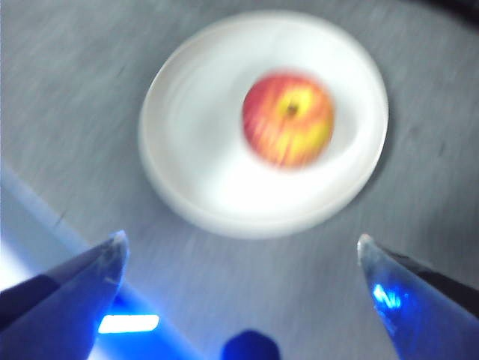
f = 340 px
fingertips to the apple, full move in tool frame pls Your fingertips get to the apple if you move the hand 2.9 cm to the right, 3.4 cm up and 11.4 cm forward.
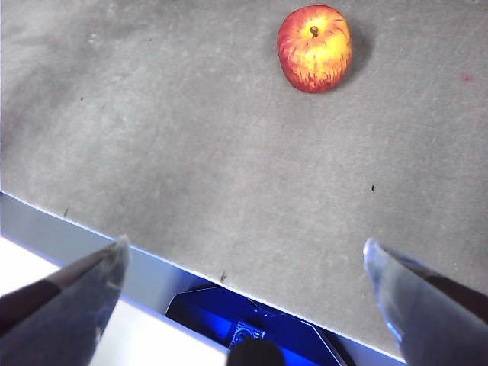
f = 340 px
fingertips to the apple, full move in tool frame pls Your fingertips get to the apple if you move the hand 5.9 cm to the right, 8.2 cm up and 22.6 cm forward.
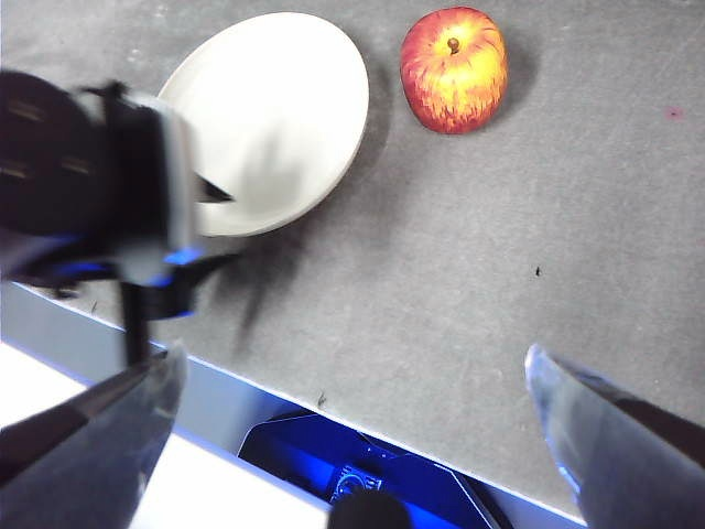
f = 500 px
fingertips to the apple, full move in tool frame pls Your fingertips get to the apple if you move the hand 5.8 cm to the right, 8.0 cm up and 21.6 cm forward.
